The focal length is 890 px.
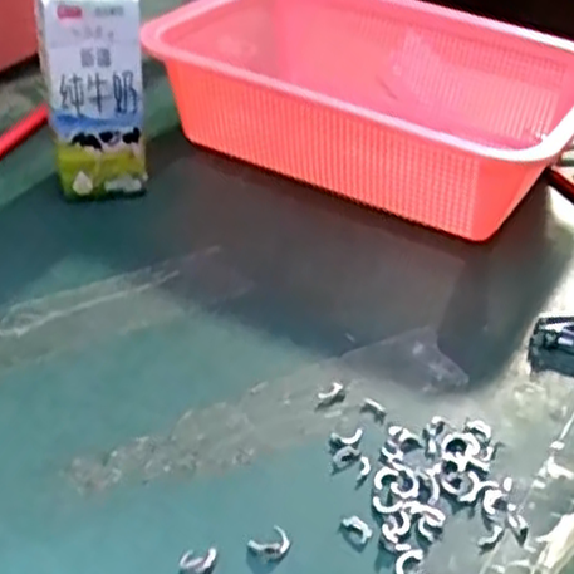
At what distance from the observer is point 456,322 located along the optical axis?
46.0 cm

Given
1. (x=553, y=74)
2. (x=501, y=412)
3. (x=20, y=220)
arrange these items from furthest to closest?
1. (x=553, y=74)
2. (x=20, y=220)
3. (x=501, y=412)

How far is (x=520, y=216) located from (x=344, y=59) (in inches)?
7.30

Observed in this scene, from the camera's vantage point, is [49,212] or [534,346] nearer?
[534,346]

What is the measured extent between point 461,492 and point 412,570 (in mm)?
46

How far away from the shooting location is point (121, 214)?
0.516 meters

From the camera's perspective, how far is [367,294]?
0.475 metres

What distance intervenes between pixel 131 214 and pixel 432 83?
239 mm

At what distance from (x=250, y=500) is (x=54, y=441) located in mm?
86

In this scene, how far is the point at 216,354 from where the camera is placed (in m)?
0.420

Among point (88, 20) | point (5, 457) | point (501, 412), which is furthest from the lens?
point (88, 20)

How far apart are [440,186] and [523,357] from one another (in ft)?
0.355

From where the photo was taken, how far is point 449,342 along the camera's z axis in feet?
1.452

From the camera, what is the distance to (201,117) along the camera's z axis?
1.810 ft

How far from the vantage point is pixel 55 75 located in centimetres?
47.3

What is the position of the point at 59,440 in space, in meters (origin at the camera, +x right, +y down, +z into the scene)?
(-0.093, 0.063, 0.373)

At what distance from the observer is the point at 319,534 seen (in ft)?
1.117

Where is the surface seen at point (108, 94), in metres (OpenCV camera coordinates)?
(-0.095, -0.103, 0.486)

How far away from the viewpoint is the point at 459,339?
44.6cm

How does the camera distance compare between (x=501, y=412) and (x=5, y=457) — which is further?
(x=501, y=412)

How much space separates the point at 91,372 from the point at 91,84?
6.37 inches

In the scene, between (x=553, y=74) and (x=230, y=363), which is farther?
(x=553, y=74)

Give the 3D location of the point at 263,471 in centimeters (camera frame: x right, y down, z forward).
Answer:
(-1.0, 7.5, 36.2)
